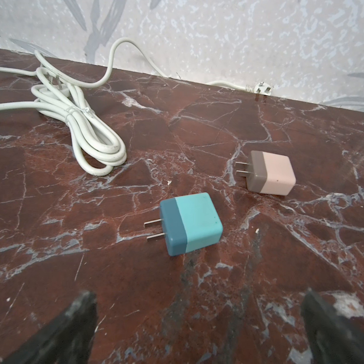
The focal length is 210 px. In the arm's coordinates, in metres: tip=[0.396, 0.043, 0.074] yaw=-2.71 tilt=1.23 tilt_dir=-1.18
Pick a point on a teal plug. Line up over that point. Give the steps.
Teal plug: at (191, 223)
Spot straight below the gripper: (185, 331)
Offset right in the image: about 0.001 m
Offset up in the image: about 0.064 m
Image right, in the arm's axes = (cos(yaw), sin(yaw)) = (cos(-2.71), sin(-2.71)) = (-0.908, -0.418)
Image up, in the arm's axes = (-sin(yaw), cos(yaw)) = (0.418, -0.908)
Move = offset right * image right + offset up * image up = 0.001 * (-0.908, -0.418) + 0.064 * (0.418, -0.908) = (0.026, -0.059) m
Target = tip + move = (0.396, 0.043) + (0.026, -0.059) = (0.422, -0.016) m
Distance to move = sqrt(0.026^2 + (-0.059)^2) = 0.064 m
Lined up to begin with (within 0.02 m)? 0.064 >= 0.02, so no
